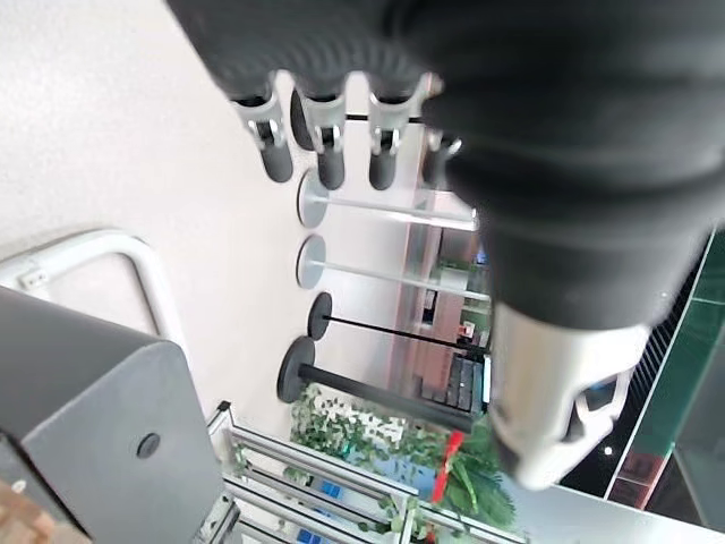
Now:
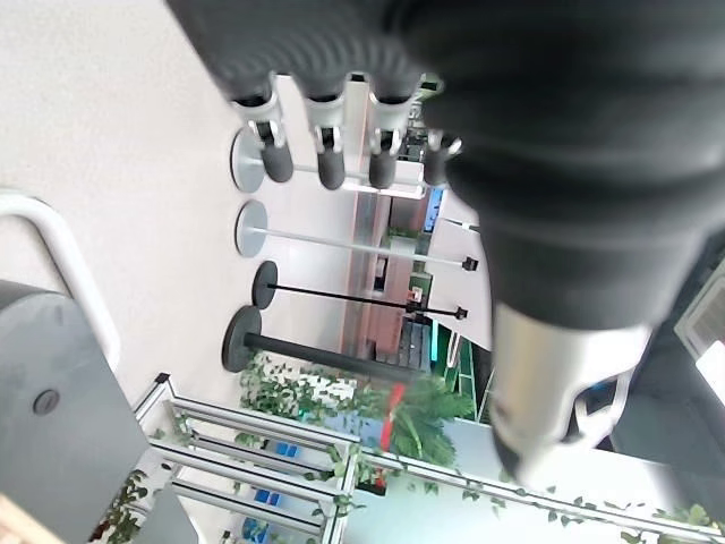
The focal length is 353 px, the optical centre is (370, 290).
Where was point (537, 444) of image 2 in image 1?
on the gripper
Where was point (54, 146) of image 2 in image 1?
[154, 191]
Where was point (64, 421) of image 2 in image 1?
[159, 464]
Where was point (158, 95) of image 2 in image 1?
[242, 143]
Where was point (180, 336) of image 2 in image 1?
[242, 365]
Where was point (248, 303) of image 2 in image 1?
[304, 333]
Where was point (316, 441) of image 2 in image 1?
[371, 488]
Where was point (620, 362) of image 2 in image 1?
on the gripper
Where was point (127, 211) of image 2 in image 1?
[208, 247]
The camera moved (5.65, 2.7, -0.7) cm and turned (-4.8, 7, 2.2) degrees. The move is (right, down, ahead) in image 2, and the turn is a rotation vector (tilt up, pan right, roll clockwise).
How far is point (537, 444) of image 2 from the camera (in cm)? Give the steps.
Match in image 1: it moves with the camera, so can't triangulate
Depth ≈ 10.3 cm
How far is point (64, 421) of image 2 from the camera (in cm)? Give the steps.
Match in image 1: (159, 464)
Lens distortion: small
Corrected for the turn = (159, 464) rotated by (4.8, -7, -2.2) degrees = (113, 450)
Shift in x = 113 - 64 = 49 px
Pixels from centre = 113 - 370 = -257 px
Depth = (focal length × move right - pixels from centre × move ahead) / shift = (353 × 5.65 - (-257) × (-0.7)) / 49 = (1994.45 - 179.9) / 49 = 1814.55 / 49 = 37.0 cm
